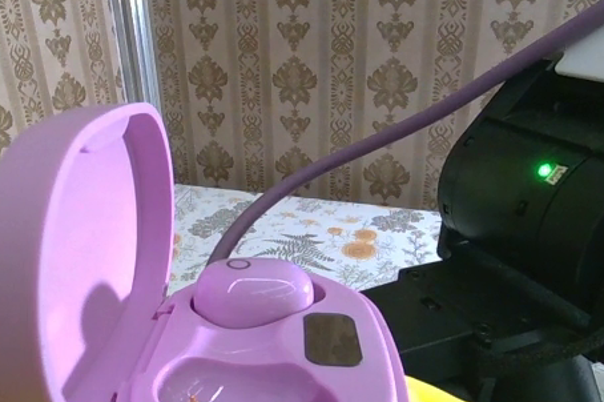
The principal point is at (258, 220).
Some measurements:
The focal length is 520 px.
1. Compute the position of the seated earbud relative to the camera in cm. Axis convention: x right, y down, z forward.
(-0.3, 1.2, 8.7)
